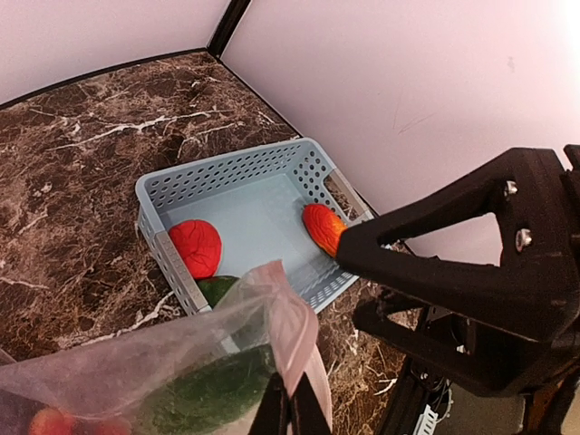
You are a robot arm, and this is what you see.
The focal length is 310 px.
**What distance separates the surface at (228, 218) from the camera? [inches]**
16.5 in

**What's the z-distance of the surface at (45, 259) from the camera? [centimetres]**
26.7 cm

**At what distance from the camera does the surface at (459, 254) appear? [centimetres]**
62.8 cm

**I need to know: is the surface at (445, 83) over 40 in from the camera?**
no

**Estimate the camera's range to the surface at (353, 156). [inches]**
25.7 in

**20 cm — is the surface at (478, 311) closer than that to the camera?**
yes

